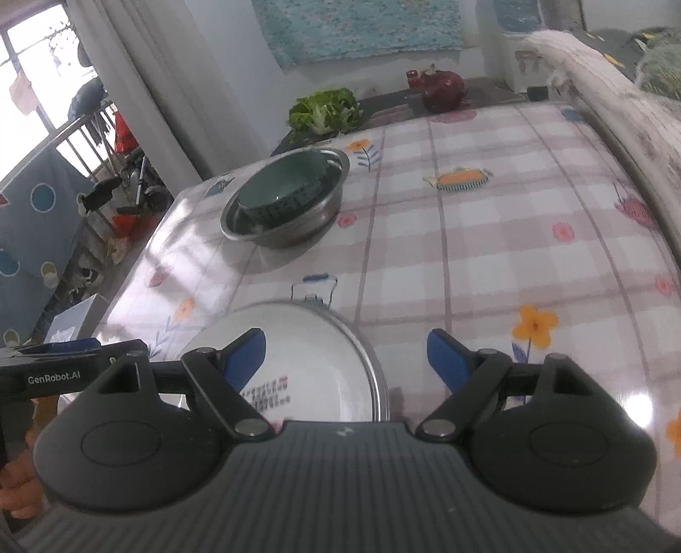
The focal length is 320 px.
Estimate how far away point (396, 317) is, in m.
0.244
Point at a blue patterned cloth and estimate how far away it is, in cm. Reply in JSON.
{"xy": [301, 31], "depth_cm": 164.6}
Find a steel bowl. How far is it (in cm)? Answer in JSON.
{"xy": [237, 225], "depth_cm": 36.6}
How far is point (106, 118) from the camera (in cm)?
194.5
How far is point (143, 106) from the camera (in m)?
1.257
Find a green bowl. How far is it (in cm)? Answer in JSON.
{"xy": [284, 187], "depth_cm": 34.5}
